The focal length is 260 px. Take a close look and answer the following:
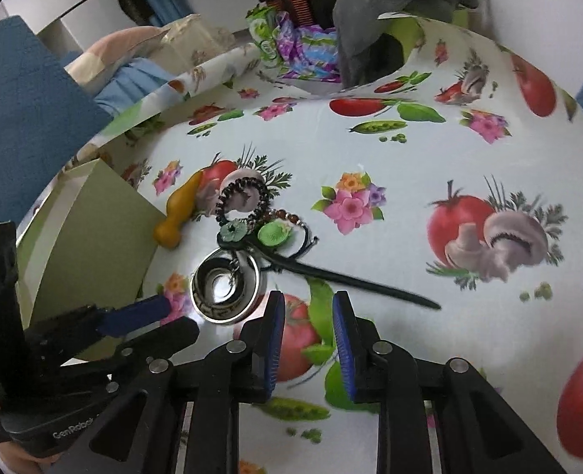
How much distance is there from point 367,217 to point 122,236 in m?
0.221

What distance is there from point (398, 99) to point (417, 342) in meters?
0.245

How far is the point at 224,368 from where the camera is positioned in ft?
0.229

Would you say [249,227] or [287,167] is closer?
[249,227]

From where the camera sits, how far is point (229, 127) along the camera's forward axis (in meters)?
0.301

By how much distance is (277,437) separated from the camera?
0.142 m

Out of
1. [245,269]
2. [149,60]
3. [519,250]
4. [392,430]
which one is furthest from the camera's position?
[149,60]

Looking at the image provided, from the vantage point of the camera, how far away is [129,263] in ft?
0.710

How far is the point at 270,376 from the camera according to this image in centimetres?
7.3

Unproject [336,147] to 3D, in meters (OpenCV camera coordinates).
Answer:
(0.042, -0.084, 0.229)

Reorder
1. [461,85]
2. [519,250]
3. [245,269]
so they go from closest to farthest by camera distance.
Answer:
[519,250]
[245,269]
[461,85]

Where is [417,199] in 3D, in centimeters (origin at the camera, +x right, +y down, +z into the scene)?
(9.9, -2.9, 18.3)

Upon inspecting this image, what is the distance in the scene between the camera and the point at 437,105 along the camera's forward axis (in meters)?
0.212

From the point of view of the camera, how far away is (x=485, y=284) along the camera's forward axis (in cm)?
13.7

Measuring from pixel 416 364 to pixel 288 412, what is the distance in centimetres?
12.4

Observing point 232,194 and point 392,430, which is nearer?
point 392,430

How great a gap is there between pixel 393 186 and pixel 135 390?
20.9 centimetres

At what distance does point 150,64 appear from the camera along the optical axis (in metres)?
0.442

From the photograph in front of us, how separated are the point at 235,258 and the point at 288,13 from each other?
1.460 meters

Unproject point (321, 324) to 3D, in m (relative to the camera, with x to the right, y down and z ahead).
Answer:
(0.021, 0.061, 0.170)

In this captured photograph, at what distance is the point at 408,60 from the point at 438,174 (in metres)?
0.423

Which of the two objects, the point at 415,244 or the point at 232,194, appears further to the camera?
the point at 232,194

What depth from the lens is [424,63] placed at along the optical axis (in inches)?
14.11
